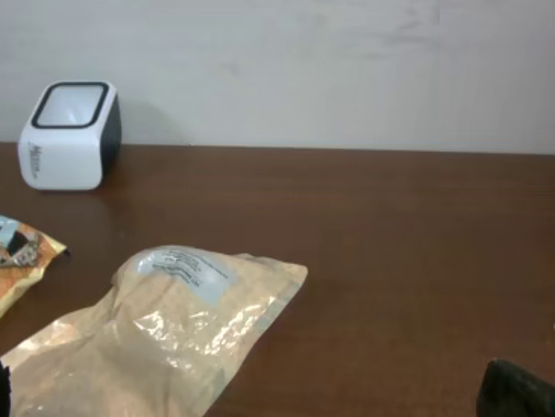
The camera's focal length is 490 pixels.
Query: How far ahead of the fingertips is the white packet @ x=122, y=372, measured along the gripper's pointing direction? Answer in inches.
Result: 5.2
Query: Figure out whether the white packet @ x=122, y=372 lies left or right of the hand.
Result: left
